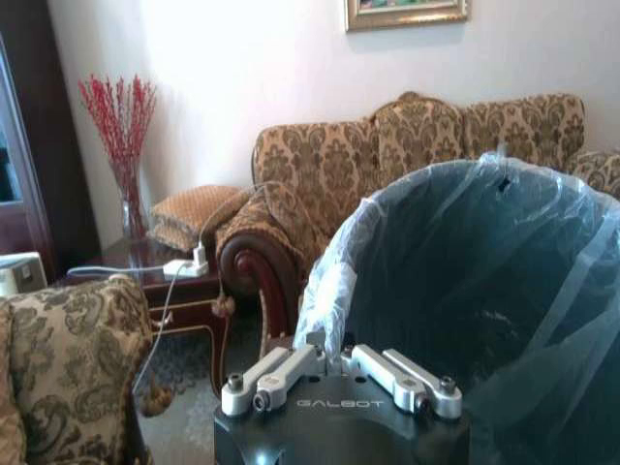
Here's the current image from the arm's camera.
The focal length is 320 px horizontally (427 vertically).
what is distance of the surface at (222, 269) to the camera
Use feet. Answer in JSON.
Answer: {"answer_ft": 4.4}
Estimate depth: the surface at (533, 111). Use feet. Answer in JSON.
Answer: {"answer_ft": 6.5}
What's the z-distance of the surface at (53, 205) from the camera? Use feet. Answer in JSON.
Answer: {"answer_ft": 6.0}
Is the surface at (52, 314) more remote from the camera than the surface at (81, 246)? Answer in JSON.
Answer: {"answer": false}
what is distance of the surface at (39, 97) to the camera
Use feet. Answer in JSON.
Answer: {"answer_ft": 5.9}
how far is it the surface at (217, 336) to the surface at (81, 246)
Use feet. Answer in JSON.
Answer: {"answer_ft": 4.0}
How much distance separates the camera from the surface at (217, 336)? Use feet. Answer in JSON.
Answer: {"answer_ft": 4.8}
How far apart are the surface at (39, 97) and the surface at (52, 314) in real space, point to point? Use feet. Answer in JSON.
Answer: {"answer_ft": 4.9}
